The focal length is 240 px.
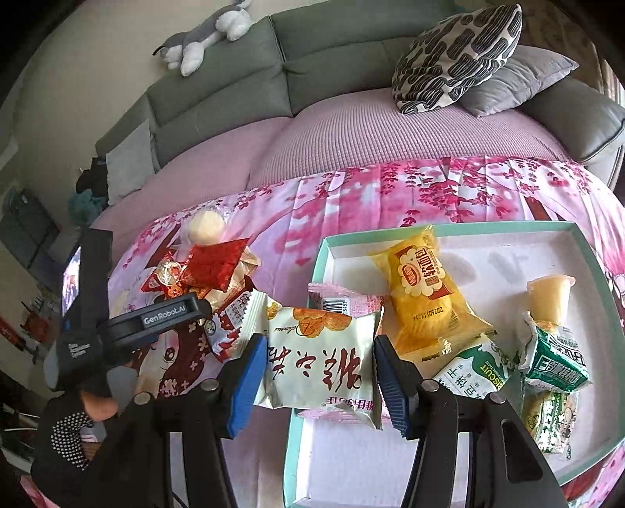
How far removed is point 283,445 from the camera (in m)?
0.156

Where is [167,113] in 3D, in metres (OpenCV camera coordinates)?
(-0.793, -0.858, 0.869)

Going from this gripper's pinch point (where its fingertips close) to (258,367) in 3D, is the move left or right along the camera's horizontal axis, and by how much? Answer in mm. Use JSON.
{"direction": "left", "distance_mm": 27}

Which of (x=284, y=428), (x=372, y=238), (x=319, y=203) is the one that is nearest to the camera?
(x=284, y=428)

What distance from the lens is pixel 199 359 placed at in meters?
0.228

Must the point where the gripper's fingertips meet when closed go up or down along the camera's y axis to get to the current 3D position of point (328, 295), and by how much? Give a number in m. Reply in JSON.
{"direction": "up", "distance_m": 0.022}

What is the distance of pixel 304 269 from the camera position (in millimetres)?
255

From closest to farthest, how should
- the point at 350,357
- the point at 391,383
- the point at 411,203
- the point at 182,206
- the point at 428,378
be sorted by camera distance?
the point at 391,383, the point at 350,357, the point at 428,378, the point at 411,203, the point at 182,206

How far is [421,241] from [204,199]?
0.503 meters

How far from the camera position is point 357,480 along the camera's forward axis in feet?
0.404

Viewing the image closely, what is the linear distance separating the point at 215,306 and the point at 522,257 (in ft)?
1.072

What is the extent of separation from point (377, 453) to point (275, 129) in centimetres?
89.5

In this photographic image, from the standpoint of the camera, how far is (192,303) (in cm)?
16.6

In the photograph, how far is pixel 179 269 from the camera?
0.894 ft

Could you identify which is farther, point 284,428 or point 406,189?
point 406,189

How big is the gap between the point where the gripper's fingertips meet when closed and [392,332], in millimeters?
68

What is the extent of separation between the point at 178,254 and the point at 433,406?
0.393 meters

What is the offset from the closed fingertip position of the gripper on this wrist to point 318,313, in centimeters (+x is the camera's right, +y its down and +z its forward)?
(0.0, -1.7, -0.6)

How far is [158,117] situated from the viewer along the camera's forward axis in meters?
0.892

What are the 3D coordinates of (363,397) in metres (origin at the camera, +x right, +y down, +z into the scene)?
(0.022, 0.058, 0.103)

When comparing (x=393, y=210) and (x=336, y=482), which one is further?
(x=393, y=210)

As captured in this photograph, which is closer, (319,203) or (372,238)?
(372,238)

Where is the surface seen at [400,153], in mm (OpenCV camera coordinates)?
(139, -203, 344)

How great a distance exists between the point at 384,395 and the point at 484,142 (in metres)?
0.443

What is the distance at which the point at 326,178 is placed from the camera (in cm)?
35.5

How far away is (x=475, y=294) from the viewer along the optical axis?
0.579 feet

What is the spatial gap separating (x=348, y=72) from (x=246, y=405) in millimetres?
968
